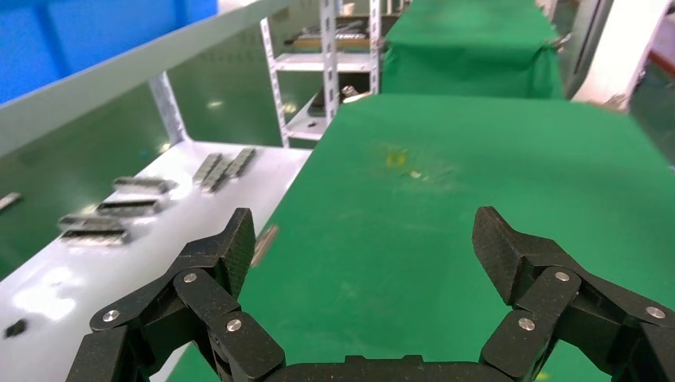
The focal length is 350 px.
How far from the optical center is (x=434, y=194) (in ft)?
1.745

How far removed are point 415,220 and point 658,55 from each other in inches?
155.03

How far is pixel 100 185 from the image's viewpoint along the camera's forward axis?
2.006m

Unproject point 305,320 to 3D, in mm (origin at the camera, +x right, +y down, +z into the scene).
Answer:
(-36, 135, 373)

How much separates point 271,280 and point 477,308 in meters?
0.237

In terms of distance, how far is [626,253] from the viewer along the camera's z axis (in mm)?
425

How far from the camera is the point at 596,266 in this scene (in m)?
0.412

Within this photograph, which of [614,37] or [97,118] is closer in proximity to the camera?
[614,37]

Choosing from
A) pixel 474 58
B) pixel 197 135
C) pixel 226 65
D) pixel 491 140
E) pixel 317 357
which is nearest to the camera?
pixel 317 357

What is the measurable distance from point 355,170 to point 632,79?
1.572 metres

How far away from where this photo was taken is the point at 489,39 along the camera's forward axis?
3.937 feet

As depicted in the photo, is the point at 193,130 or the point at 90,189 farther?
the point at 193,130

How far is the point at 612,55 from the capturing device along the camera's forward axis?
4.726 feet

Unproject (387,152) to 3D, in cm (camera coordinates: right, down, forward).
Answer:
(8.9, -7.8, 63.1)

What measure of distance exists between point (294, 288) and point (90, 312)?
1.123 ft

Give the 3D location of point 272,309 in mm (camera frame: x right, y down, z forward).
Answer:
(-73, 127, 386)

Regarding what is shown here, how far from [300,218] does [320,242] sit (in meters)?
0.056

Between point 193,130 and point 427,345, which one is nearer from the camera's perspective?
point 427,345

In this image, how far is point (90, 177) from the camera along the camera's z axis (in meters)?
2.087

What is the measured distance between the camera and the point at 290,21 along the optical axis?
3.339 metres

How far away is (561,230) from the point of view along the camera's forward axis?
1.509ft

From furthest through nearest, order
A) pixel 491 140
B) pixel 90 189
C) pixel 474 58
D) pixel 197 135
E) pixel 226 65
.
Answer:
pixel 226 65, pixel 197 135, pixel 90 189, pixel 474 58, pixel 491 140

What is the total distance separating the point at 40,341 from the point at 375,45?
1.244 m
